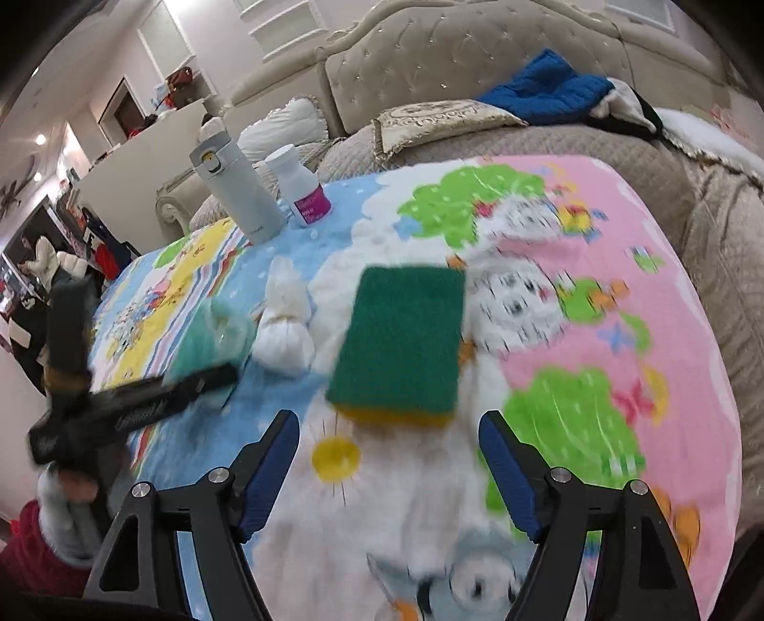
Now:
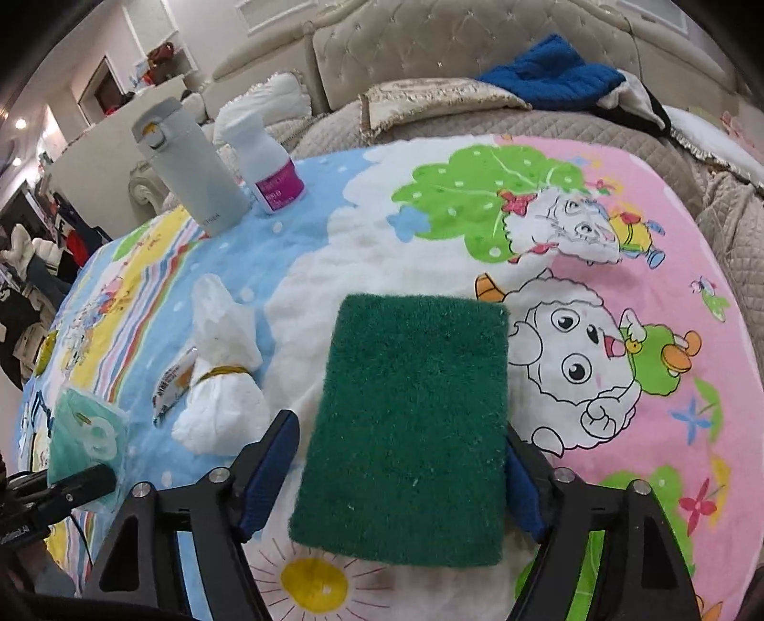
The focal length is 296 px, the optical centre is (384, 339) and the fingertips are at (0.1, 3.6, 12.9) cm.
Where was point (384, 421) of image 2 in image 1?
[384, 338]
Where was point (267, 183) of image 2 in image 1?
[302, 202]
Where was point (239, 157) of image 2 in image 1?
[273, 180]
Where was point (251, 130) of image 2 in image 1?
[290, 161]
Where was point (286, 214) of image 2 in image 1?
[318, 225]
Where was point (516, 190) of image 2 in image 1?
[486, 199]
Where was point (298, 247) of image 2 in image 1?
[330, 247]
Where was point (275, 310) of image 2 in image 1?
[316, 287]
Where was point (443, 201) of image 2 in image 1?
[432, 212]
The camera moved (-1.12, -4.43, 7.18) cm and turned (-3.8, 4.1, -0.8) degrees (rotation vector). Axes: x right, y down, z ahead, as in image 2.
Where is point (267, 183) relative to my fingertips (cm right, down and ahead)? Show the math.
In image 1: (302, 202)
Lens distortion: too large to triangulate
Depth ≈ 22.9 cm
Right of the camera ≈ -10.8 cm
Down from the camera ≈ -14.4 cm
Offset = (right, down, depth) - fingertips = (-10.8, -14.4, 22.9) - (0.1, 3.6, 12.9) = (-10.9, -18.0, 10.0) cm
If I closed now, would that point be between the fingertips? no
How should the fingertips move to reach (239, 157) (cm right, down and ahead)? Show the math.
In image 1: (273, 180)
Lens distortion: too large to triangulate
Depth ≈ 21.0 cm
Right of the camera ≈ -13.4 cm
Down from the camera ≈ -16.8 cm
Offset = (right, down, depth) - fingertips = (-13.4, -16.8, 21.0) - (0.1, 3.6, 12.9) = (-13.5, -20.4, 8.1) cm
If I closed now, would that point be between the fingertips? no
